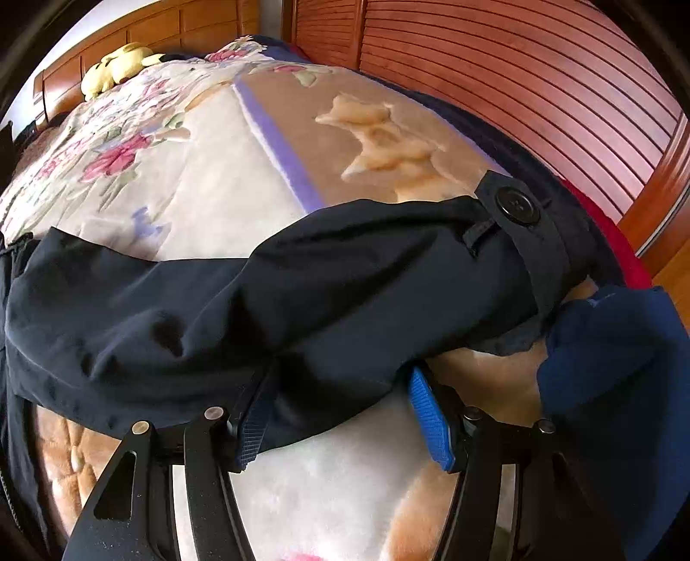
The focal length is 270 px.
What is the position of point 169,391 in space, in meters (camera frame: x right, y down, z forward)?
(-0.088, 0.050, 0.108)

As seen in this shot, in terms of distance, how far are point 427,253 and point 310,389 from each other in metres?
0.077

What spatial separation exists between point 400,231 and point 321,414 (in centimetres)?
8.6

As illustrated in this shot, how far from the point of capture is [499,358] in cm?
11.8

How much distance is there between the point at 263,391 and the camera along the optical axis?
0.086 metres

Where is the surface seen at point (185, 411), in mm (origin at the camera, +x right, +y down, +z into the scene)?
(-79, 59, 107)

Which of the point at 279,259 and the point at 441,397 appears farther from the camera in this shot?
the point at 279,259

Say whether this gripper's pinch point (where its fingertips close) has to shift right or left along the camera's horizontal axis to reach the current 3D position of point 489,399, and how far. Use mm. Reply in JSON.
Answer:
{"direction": "right", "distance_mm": 69}

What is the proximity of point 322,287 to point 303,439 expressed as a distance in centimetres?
6.5

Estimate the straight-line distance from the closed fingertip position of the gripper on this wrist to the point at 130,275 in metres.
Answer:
0.157

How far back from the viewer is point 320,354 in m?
0.111

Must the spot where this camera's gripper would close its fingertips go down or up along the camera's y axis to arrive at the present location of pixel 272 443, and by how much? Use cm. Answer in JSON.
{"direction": "down", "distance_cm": 2.7}

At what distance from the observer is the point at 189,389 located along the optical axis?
10.9 centimetres

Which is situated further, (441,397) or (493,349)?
(493,349)

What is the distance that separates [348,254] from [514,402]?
111mm

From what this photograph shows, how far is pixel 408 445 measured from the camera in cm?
10.0

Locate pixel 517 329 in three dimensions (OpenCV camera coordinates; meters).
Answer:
(0.084, 0.018, 0.109)

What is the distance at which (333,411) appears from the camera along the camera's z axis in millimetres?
105

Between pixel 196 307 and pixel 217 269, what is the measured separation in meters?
0.024

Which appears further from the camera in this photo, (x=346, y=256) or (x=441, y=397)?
(x=346, y=256)

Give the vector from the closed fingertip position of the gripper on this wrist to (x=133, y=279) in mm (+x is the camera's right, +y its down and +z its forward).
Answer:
(-144, -45, 11)

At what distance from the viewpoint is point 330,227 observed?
0.373ft

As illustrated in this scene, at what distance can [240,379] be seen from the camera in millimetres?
110

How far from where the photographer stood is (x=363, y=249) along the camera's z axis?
0.370 feet

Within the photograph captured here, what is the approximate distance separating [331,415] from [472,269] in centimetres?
8.5
